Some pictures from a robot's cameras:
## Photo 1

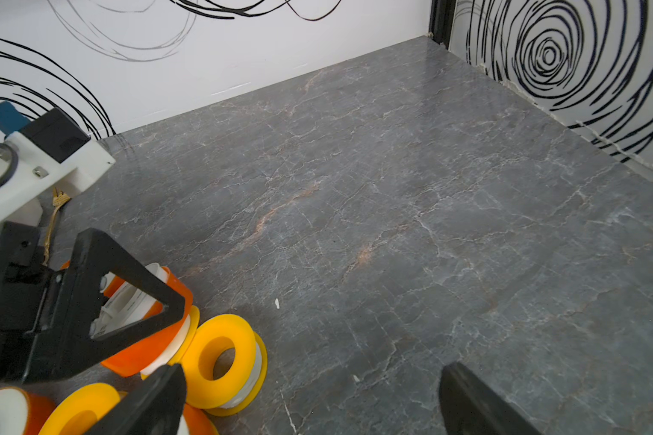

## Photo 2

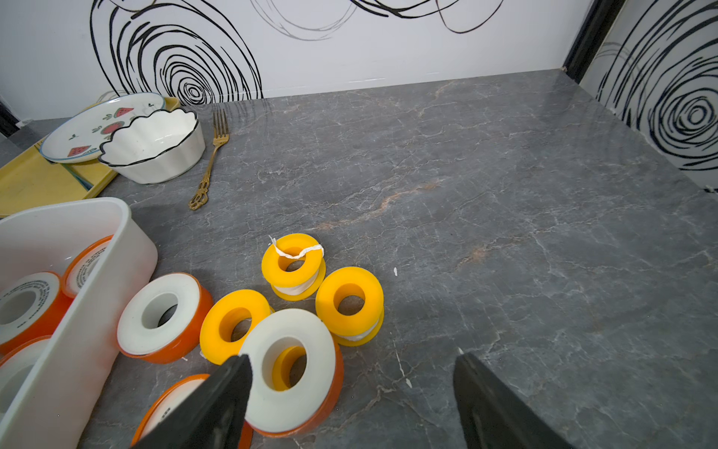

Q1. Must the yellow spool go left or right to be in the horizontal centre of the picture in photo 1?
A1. right

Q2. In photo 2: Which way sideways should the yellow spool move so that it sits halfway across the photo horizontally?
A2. right

